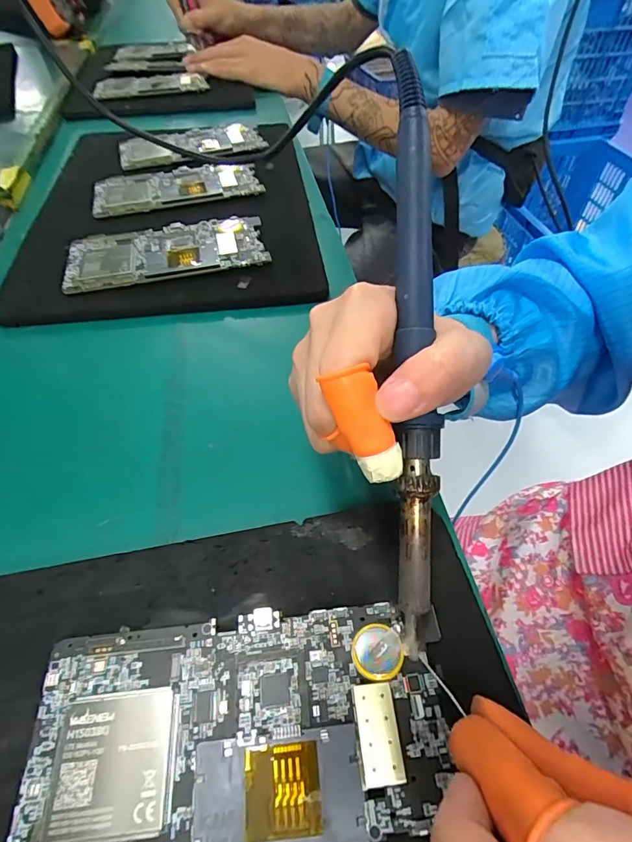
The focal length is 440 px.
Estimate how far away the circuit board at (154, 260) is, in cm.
35.1
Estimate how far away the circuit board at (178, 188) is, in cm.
42.6
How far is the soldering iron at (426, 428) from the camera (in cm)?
17.6
